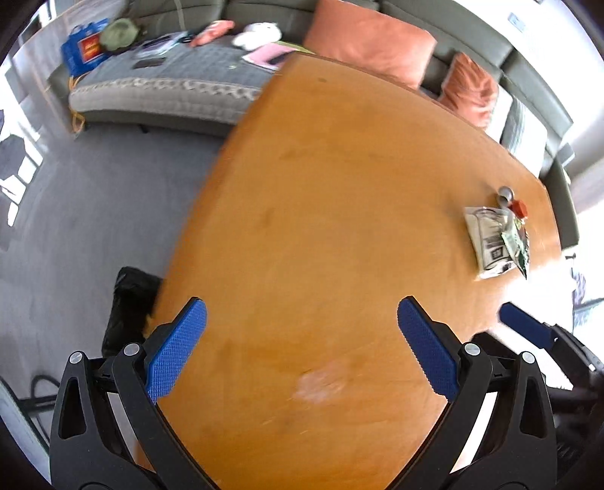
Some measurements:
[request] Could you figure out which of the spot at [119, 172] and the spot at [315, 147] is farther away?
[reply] I'd go with the spot at [119, 172].
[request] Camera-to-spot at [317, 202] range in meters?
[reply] It's about 0.223 m away.
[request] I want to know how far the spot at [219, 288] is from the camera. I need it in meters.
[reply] About 0.181 m.
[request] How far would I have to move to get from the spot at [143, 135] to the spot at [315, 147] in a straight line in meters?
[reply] Around 1.299 m.
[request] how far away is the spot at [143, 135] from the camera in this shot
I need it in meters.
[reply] Looks like 1.004 m.
